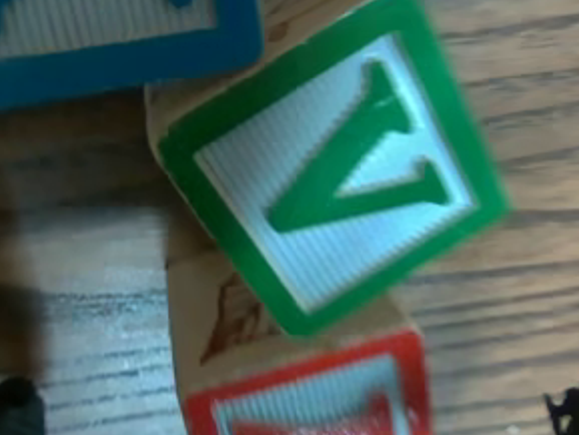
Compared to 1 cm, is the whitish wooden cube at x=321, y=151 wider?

Yes.

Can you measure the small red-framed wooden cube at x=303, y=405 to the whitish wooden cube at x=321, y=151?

About 3.2 cm.

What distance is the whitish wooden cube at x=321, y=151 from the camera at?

About 6.5 cm.

